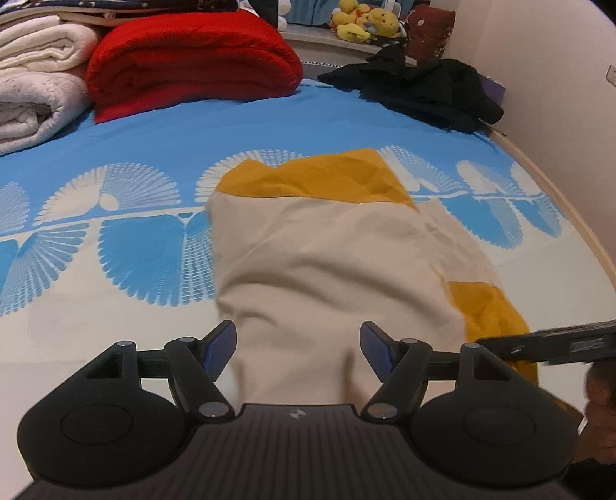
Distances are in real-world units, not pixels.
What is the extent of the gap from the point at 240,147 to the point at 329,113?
320 mm

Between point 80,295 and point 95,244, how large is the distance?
88mm

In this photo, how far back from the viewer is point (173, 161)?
47.6cm

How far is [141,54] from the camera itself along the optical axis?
462mm

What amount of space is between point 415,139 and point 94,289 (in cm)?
81.6

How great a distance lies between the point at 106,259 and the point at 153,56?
0.508m

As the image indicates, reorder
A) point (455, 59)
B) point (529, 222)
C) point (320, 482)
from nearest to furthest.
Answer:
point (320, 482) < point (529, 222) < point (455, 59)

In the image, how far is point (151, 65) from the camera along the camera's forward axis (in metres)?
0.500

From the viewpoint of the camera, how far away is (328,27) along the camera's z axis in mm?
1438

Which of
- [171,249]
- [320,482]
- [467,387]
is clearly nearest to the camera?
[320,482]

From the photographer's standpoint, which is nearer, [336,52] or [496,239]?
[496,239]

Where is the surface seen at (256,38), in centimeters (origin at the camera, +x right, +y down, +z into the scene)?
(-11.3, -53.7, 54.4)

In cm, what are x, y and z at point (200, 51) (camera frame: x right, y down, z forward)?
(-24.3, -49.1, 52.0)

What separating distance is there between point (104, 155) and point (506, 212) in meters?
0.934

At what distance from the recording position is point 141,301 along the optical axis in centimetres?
29.8

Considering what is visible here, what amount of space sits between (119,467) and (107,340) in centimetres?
29.2

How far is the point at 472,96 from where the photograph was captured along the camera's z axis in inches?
32.14

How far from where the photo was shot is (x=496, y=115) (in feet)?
2.804

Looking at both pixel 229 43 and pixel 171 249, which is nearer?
pixel 171 249

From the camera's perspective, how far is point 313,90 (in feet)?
2.662

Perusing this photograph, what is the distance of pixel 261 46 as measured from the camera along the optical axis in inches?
22.21

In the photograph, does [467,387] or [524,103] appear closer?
[467,387]

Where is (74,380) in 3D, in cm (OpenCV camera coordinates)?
(-6.6, 3.5, 5.7)
